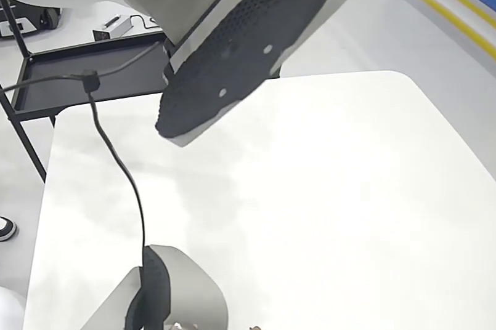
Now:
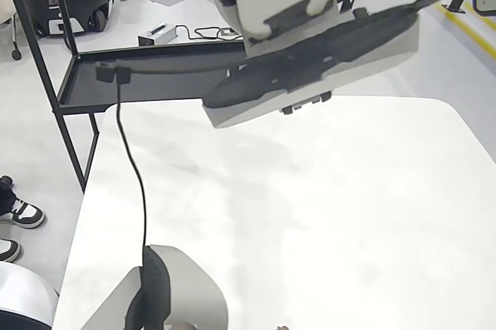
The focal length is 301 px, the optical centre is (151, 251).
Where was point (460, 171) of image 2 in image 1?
[423, 143]
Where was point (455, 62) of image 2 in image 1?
[414, 27]
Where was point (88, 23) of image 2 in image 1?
[40, 22]
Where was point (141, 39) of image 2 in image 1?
[96, 33]
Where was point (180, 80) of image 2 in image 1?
[139, 73]
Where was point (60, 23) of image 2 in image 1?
[8, 24]
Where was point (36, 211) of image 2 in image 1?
[6, 222]
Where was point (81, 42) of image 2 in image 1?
[33, 42]
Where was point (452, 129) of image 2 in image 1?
[412, 100]
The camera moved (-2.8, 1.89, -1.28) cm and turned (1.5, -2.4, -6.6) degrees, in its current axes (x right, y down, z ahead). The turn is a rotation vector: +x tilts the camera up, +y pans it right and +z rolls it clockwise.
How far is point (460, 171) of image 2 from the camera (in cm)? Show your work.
Same point in image 1: (423, 143)
Lens distortion: too large to triangulate
Estimated depth ≈ 37.7 cm
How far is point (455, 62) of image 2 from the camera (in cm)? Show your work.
Same point in image 1: (414, 27)
Lens distortion: too large to triangulate
Estimated depth ≈ 147.5 cm
